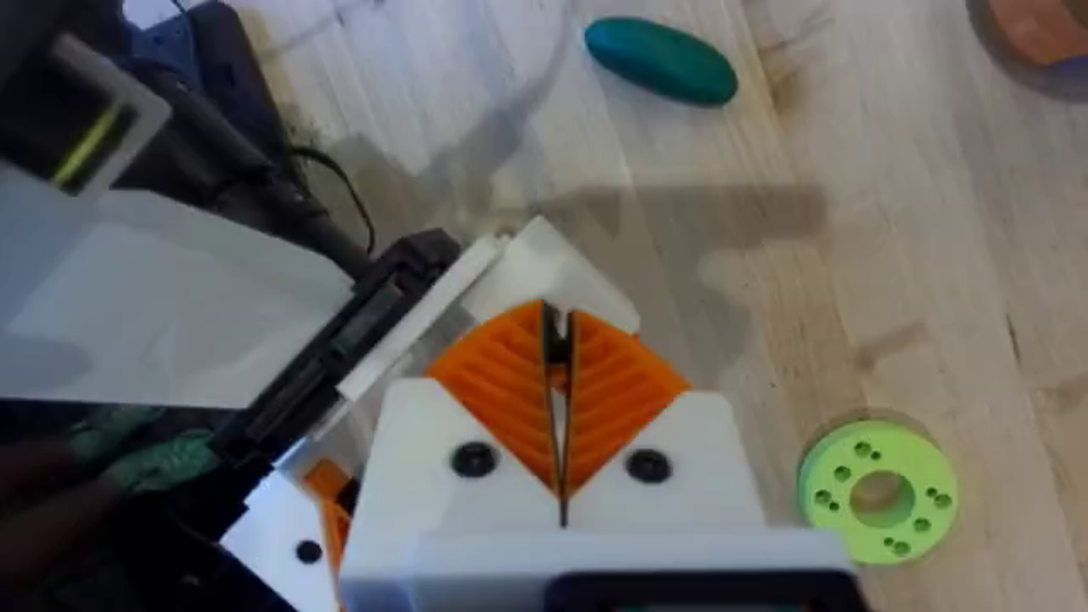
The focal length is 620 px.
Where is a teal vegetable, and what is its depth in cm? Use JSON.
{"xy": [648, 51], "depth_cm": 34.3}
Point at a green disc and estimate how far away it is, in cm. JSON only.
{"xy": [878, 490], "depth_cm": 39.3}
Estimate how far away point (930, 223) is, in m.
0.37
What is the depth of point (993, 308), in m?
0.37
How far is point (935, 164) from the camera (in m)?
0.36
